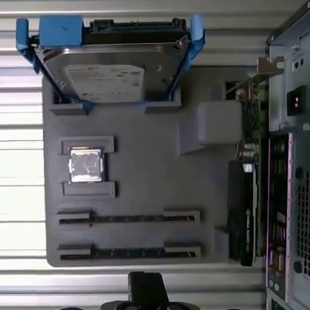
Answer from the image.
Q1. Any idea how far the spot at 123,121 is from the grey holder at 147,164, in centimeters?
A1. Roughly 5.0 cm

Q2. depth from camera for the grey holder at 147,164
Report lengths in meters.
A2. Roughly 0.363 m

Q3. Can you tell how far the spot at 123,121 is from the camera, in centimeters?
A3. Roughly 36.3 cm

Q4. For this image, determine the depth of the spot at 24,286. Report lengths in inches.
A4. Roughly 13.9 in

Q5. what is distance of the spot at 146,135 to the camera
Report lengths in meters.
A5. Roughly 0.365 m

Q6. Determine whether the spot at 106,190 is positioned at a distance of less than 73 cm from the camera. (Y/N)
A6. Y

